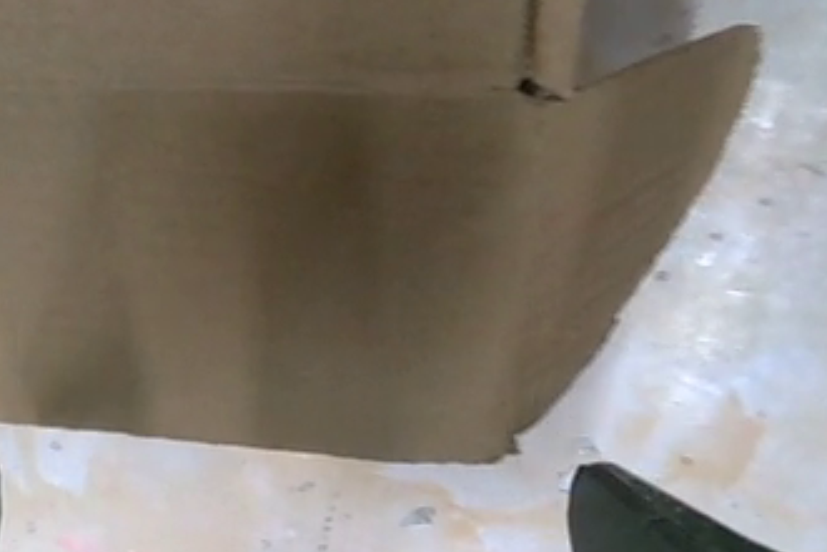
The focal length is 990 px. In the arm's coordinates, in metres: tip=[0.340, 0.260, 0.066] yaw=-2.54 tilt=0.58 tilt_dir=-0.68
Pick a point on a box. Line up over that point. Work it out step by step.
Box: pixel (56, 89)
Where the gripper would land: (324, 383)
Gap right in the picture ≈ -0.026 m
Gap up in the picture ≈ 0.059 m
Picture right, in the arm's axes = (cos(yaw), sin(yaw)) = (cos(-2.54), sin(-2.54)) = (-0.824, -0.566)
Picture up, in the arm's axes = (-sin(yaw), cos(yaw)) = (0.566, -0.824)
Move = gap right × picture right + gap up × picture up = -0.026 × (-0.824, -0.566) + 0.059 × (0.566, -0.824) = (0.055, -0.034) m
New position = tip + move = (0.340, 0.260) + (0.055, -0.034) = (0.395, 0.226) m
Distance to move = √(0.055² + (-0.034)²) = 0.065 m
Lined up before moving (within 0.02 m)? 0.065 ≥ 0.02, so no
